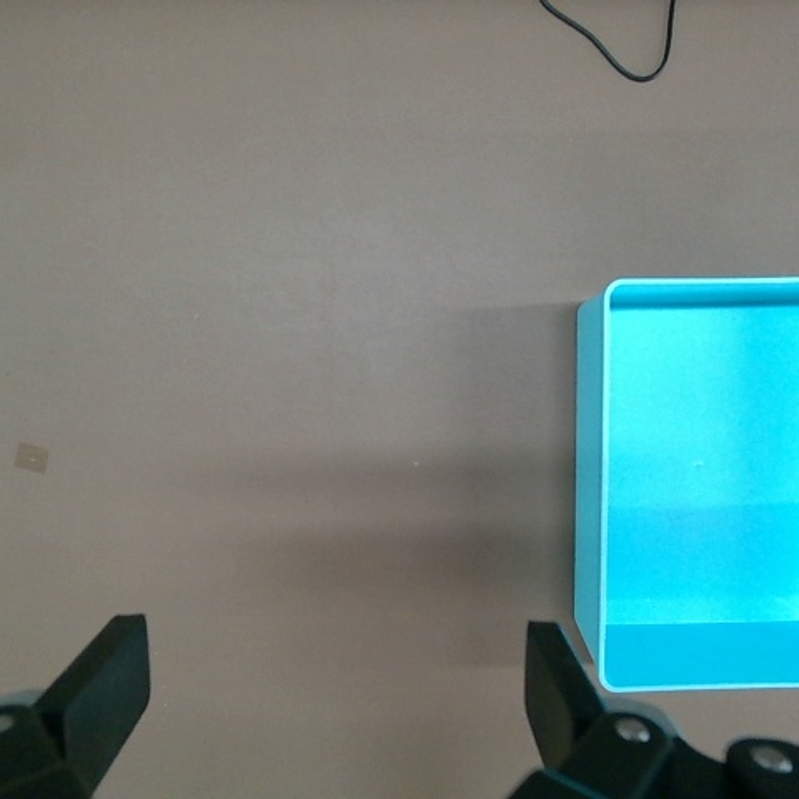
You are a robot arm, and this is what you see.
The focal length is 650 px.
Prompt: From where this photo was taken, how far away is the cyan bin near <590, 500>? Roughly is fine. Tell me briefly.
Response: Roughly 0.53 m.

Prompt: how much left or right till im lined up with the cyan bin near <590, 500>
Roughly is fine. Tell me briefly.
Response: 0.18 m to the right, more or less.

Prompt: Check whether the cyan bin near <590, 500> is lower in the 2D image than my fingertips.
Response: No.

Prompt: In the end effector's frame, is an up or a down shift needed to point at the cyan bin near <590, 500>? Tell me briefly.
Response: Shift down.

